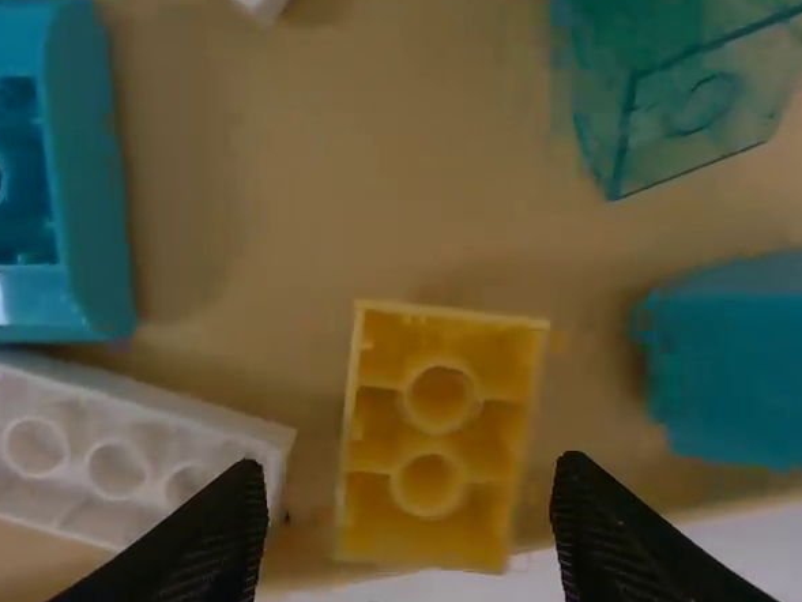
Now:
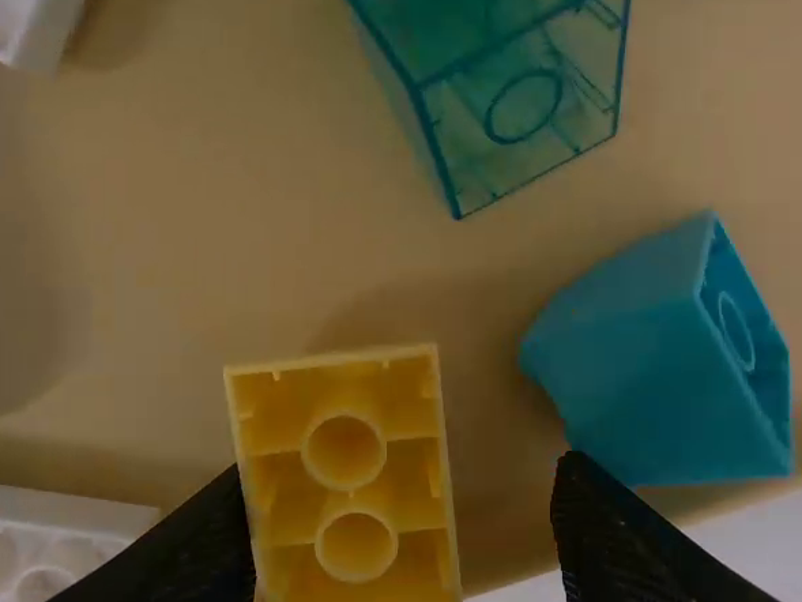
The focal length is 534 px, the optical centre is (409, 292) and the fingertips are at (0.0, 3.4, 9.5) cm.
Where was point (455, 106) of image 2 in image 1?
[654, 96]
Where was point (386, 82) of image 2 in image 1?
[573, 68]
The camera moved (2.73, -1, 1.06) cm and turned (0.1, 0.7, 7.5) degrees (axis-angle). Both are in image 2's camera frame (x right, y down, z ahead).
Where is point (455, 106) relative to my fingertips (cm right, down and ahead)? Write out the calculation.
In image 1: (654, 96)
Lens distortion: small
With the camera's turn undone = (654, 96) rotated by (-0.1, -0.7, -7.5) degrees = (619, 68)
Parallax in x = 619 − 455 = 164 px
Pixels from centre = 619 − 409 = 210 px
Depth = (focal length × move right − pixels from centre × move ahead) / parallax = (534 × 2.73 − 210 × 1.06) / 164 = (1457.82 − 222.6) / 164 = 1235.22 / 164 = 7.5 cm
Right of the camera = (x − centre x) × depth / focal length = (455 − 409) × 7.5 / 534 = 0.6 cm
Down from the camera = (y − centre y) × depth / focal length = (106 − 292) × 7.5 / 534 = -2.6 cm
From the fingertips = (right, down, depth) − fingertips = (0.6, -2.6, 7.5) − (0.0, 3.4, 9.5) = (0.6, -6.0, -2.0) cm
Between the fingers? no
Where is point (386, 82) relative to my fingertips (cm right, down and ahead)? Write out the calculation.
In image 1: (573, 68)
Lens distortion: small
With the camera's turn undone = (573, 68) rotated by (-0.1, -0.7, -7.5) degrees = (535, 51)
Parallax in x = 535 − 386 = 149 px
Pixels from centre = 535 − 409 = 126 px
Depth = (focal length × move right − pixels from centre × move ahead) / parallax = (534 × 2.73 − 126 × 1.06) / 149 = (1457.82 − 133.56) / 149 = 1324.26 / 149 = 8.9 cm
Right of the camera = (x − centre x) × depth / focal length = (386 − 409) × 8.9 / 534 = -0.4 cm
Down from the camera = (y − centre y) × depth / focal length = (82 − 292) × 8.9 / 534 = -3.5 cm
From the fingertips = (right, down, depth) − fingertips = (-0.4, -3.5, 8.9) − (0.0, 3.4, 9.5) = (-0.4, -6.9, -0.6) cm
Between the fingers? no
